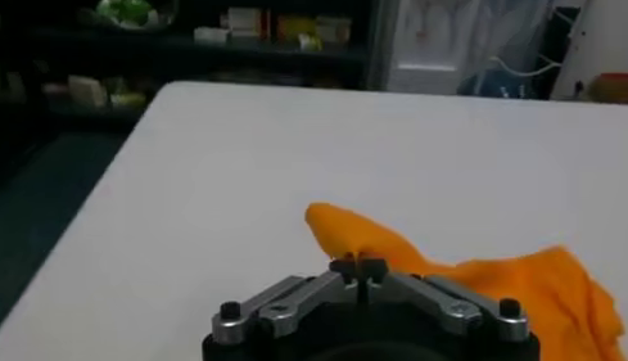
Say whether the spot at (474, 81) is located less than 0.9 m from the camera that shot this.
No
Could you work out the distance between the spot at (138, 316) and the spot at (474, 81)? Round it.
1.80 m
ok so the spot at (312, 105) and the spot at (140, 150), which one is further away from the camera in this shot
The spot at (312, 105)
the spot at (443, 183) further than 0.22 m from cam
Yes
